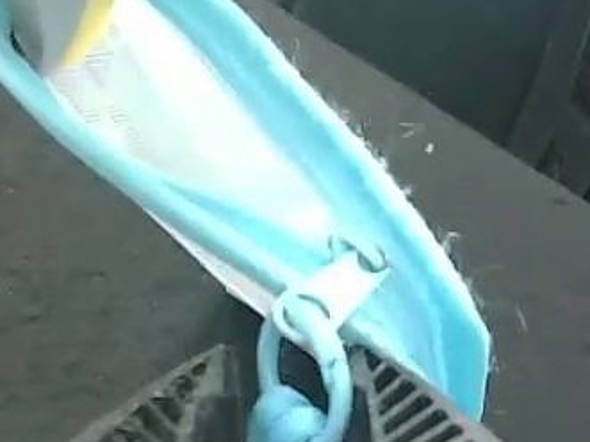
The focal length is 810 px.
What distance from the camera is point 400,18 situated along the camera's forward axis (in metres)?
0.77

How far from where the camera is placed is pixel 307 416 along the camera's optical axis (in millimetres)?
120

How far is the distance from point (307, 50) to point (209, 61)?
37.8 centimetres

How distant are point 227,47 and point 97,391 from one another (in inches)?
6.58

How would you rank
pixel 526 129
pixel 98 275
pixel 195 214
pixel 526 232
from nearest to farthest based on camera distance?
1. pixel 195 214
2. pixel 98 275
3. pixel 526 232
4. pixel 526 129

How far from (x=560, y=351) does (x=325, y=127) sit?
0.819ft

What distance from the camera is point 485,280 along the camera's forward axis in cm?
38.3

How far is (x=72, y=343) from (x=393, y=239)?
0.19 metres

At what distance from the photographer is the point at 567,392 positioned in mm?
338

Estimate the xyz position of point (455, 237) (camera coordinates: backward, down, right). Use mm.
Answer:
(-403, 9, 80)

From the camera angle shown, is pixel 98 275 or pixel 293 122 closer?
pixel 293 122

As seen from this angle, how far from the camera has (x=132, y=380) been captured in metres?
0.29

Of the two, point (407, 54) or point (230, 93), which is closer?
point (230, 93)

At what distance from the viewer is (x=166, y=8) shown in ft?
0.53

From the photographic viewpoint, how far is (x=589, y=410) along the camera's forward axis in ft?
1.09

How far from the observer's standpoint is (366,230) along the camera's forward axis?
0.14 m

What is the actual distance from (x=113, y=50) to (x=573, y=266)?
1.009 feet

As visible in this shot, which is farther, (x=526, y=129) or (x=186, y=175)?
(x=526, y=129)

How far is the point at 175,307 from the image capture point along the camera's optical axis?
0.32m

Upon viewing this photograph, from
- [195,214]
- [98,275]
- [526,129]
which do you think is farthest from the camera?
[526,129]

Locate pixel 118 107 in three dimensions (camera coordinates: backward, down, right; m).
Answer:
(-0.159, -0.022, -0.035)

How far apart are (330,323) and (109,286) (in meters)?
0.21

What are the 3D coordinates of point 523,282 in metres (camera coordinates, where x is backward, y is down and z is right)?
(-0.389, 0.030, 0.110)
